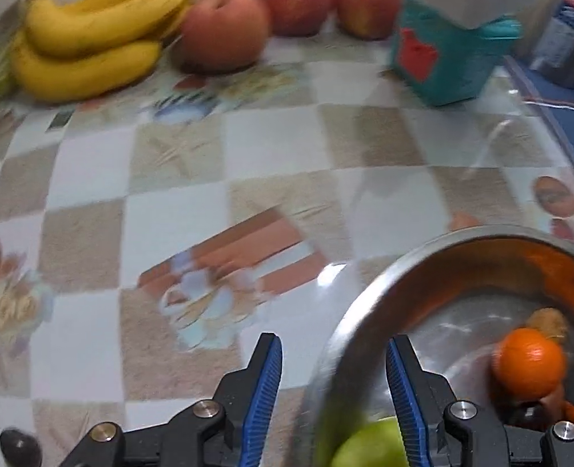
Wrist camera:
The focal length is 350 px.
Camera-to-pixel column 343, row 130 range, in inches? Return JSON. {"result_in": 9.1}
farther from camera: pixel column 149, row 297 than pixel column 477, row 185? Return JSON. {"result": false}
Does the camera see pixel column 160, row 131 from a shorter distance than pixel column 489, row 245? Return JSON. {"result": false}
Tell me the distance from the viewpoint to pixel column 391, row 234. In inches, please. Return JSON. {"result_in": 7.7}
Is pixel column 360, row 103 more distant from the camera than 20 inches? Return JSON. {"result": false}
